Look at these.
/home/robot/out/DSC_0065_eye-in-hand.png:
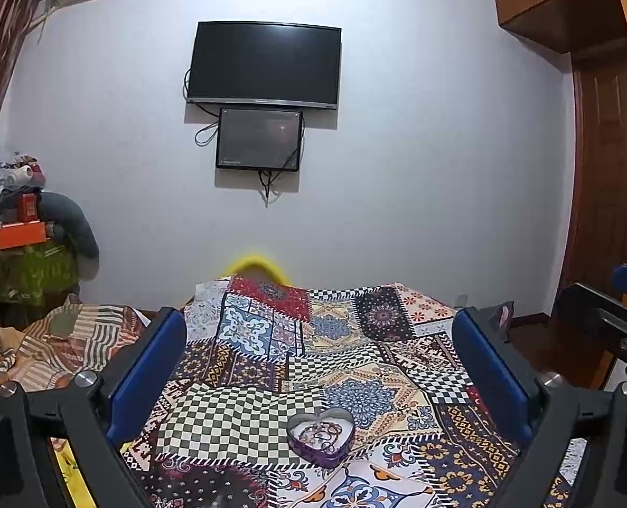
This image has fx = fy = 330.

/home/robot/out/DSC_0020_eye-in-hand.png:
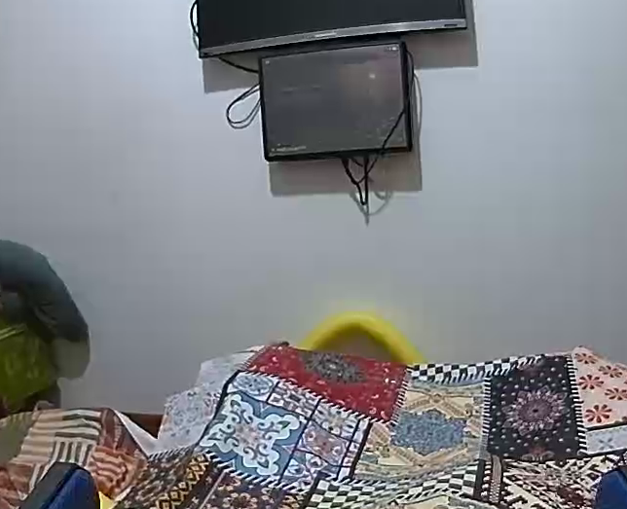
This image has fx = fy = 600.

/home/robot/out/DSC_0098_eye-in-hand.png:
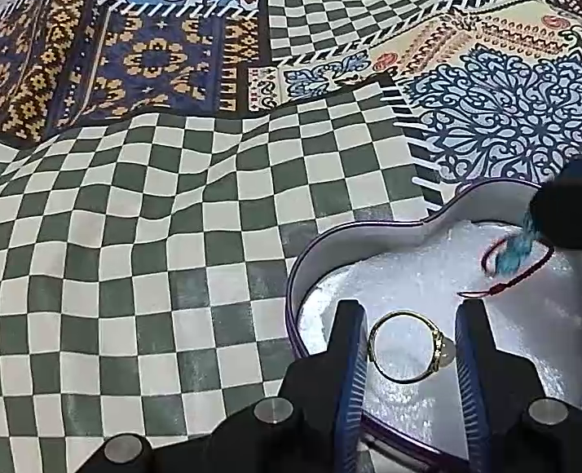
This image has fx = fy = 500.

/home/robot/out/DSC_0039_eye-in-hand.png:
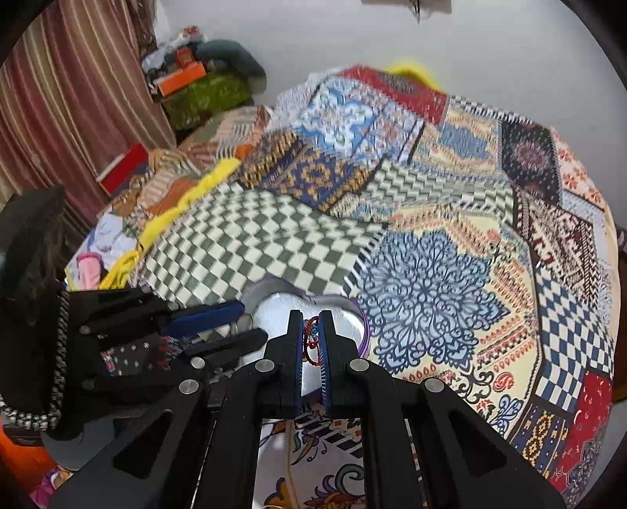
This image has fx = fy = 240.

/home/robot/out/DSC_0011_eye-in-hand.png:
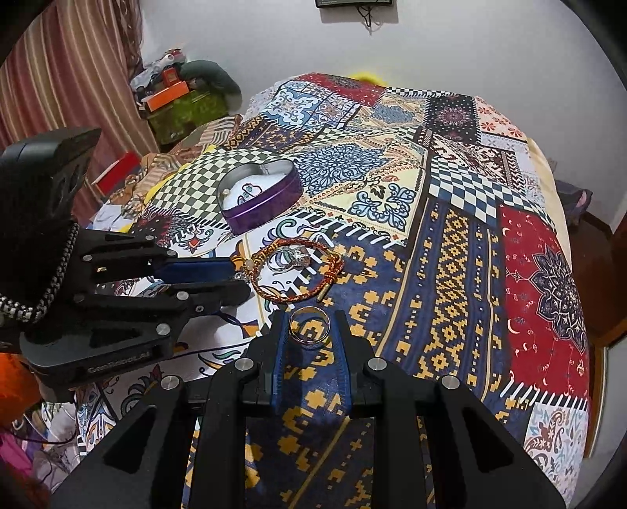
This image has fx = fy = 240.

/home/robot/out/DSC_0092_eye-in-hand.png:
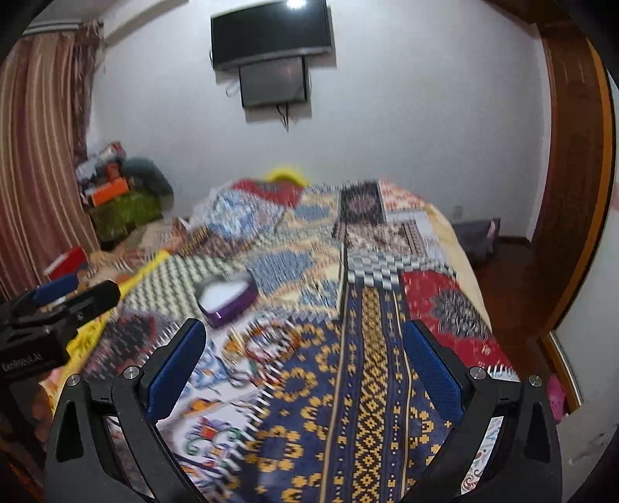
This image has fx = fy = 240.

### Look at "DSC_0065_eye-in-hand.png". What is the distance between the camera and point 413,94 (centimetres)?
151 centimeters

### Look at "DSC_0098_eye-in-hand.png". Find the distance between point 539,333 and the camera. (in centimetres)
13 centimeters

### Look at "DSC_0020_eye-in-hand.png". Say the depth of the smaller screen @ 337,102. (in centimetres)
153 centimeters

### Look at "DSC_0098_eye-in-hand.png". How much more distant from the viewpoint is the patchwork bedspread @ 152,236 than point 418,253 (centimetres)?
3 centimeters

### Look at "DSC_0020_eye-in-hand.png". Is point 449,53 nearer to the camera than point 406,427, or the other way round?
point 406,427

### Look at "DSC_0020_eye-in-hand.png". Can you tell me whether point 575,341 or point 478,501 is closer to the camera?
point 478,501

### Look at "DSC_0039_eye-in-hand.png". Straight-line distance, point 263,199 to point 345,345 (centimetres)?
24 centimeters

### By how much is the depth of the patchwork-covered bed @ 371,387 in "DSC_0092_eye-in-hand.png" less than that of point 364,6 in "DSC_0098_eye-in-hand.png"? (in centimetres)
15 centimeters

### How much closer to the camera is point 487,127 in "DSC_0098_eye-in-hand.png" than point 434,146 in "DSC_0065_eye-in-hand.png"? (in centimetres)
139 centimeters

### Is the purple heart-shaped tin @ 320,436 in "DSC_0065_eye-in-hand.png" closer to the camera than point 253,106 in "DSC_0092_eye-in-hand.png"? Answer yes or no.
yes

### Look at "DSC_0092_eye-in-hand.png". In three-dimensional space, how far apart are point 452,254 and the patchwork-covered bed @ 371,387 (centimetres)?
46 centimeters

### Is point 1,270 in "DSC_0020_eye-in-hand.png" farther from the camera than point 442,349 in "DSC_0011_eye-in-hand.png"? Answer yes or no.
yes

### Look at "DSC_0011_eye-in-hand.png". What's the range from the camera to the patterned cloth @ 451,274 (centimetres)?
16 centimeters

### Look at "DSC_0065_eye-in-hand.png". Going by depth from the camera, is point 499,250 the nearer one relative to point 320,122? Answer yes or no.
no

